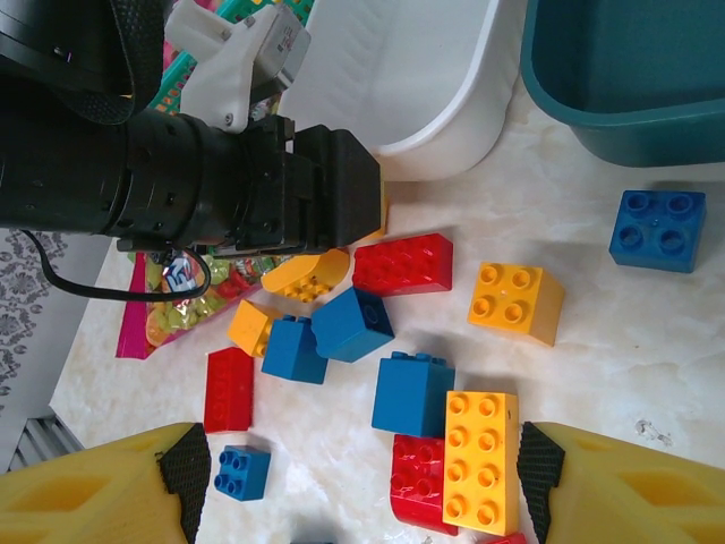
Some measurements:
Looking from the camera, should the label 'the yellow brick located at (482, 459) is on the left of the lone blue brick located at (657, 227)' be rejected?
no
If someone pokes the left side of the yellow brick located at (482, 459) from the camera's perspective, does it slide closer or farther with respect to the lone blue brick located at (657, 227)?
closer
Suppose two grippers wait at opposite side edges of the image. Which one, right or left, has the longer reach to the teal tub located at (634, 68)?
left
